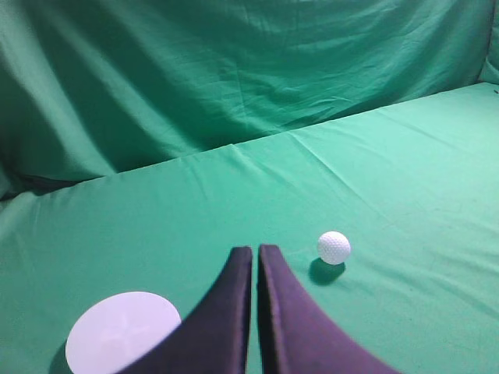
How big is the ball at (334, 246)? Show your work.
Actual size ≈ 3.9 cm
Edge pixels: (334, 231), (334, 264)
Size in pixels = 264 - 231 = 33 px
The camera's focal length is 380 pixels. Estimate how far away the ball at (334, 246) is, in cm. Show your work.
Distance = focal length * actual size / size in pixels = 380 * 3.9 / 33 = 44.9 cm
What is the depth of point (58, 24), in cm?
61.6
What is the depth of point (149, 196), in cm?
67.1
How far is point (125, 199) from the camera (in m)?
0.675
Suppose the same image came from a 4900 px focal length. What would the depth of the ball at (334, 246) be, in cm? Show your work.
Distance = focal length * actual size / size in pixels = 4900 * 3.9 / 33 = 579.1 cm
